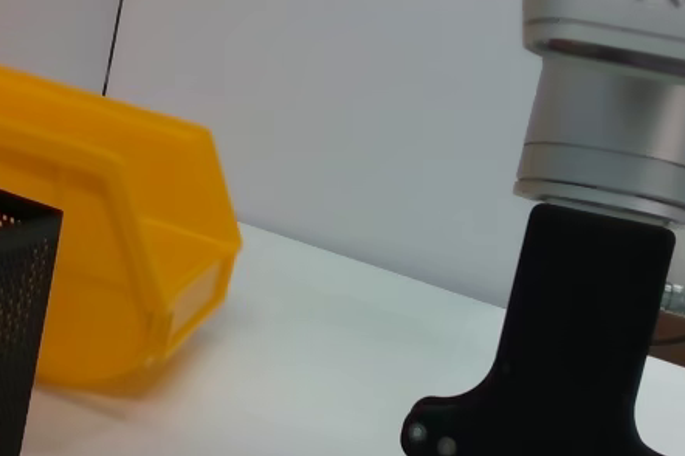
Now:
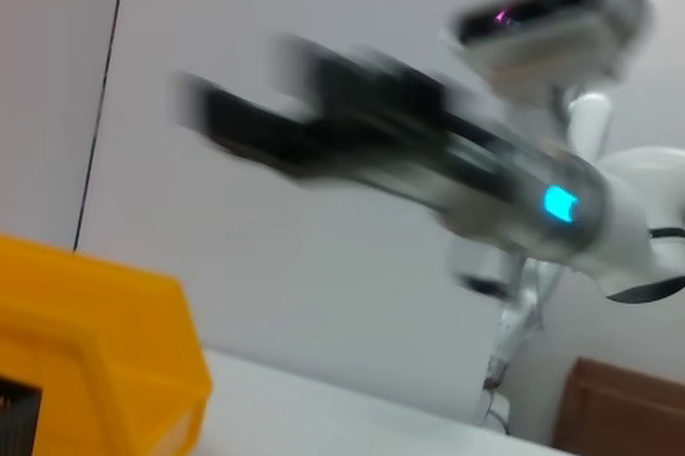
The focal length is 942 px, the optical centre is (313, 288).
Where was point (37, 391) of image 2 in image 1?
[57, 214]
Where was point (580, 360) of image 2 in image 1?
hidden
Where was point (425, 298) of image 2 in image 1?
[465, 174]
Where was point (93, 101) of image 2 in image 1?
out of view
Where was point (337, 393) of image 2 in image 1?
[368, 268]
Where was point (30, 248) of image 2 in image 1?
[53, 87]
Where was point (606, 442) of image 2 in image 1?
hidden
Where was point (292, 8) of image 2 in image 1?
out of view
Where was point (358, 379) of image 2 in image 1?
[390, 256]
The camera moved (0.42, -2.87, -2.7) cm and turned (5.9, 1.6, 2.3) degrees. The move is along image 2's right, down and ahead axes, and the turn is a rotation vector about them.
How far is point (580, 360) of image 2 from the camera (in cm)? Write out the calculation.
Same point in image 1: hidden, so can't triangulate
Estimated depth ≈ 271.1 cm
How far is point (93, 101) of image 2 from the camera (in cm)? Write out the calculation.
Same point in image 1: out of view, so can't triangulate
Estimated depth ≈ 84.7 cm
